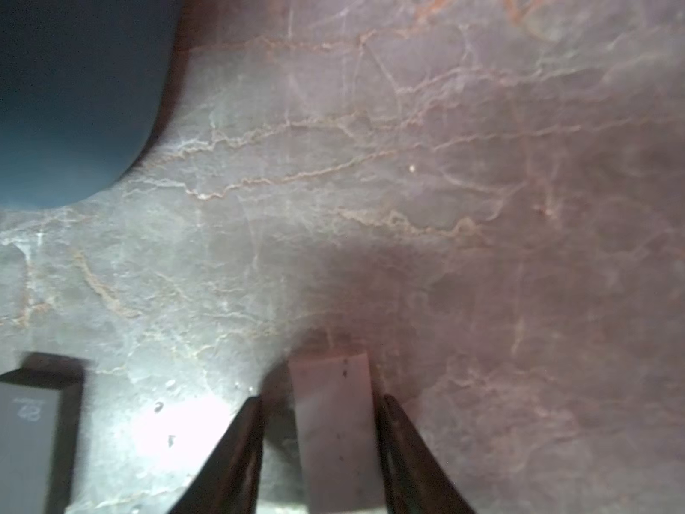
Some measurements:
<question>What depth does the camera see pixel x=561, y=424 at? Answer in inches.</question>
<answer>4.1 inches</answer>
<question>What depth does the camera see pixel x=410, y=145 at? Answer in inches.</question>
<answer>4.0 inches</answer>
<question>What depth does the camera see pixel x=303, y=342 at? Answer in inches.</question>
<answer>3.9 inches</answer>
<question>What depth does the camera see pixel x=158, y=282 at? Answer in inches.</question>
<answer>3.8 inches</answer>
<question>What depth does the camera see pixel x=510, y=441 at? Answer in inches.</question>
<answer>4.0 inches</answer>
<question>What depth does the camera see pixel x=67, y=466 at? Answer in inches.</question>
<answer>3.6 inches</answer>
